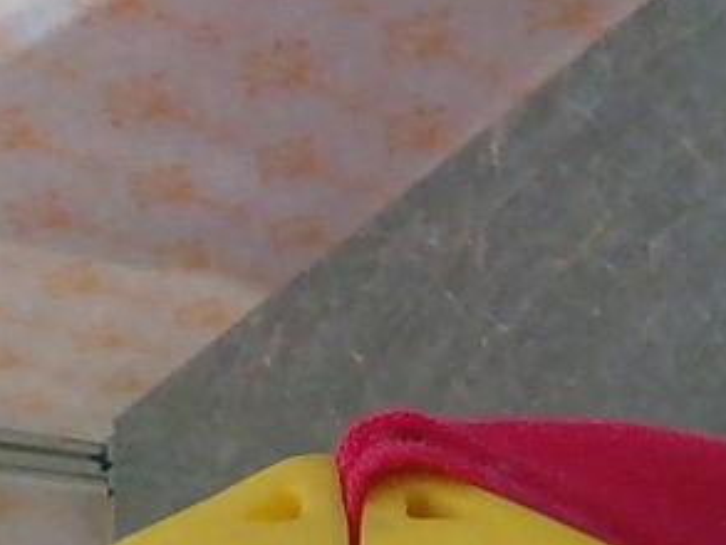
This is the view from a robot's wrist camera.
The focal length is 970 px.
the spot at (249, 216) ↔ the spot at (320, 323) distance (centimeters):
10.5
point-to-point distance the spot at (194, 432)–the spot at (437, 167) (centimeters):
34.8
Euclidean the spot at (348, 187)–the spot at (375, 318) (centimeters):
10.1
the spot at (194, 432) distance to camera (centimeters):
89.4
more remote of the spot at (40, 454) and the spot at (348, 187):
spot at (40, 454)
the spot at (437, 167) distance from viewpoint (centimeters):
72.2
